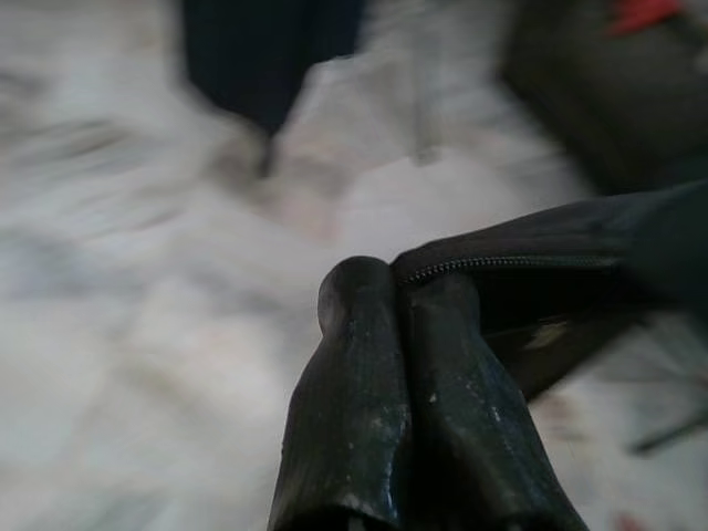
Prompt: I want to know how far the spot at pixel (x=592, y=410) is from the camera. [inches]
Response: 33.9 in.

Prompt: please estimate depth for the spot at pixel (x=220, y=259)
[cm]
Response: 81.5 cm.

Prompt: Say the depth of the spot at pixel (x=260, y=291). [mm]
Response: 810 mm.

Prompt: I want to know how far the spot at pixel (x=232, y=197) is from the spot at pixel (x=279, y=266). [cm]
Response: 17.7 cm.

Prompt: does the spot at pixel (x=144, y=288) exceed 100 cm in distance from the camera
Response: No.

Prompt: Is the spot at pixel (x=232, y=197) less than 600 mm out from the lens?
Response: No.

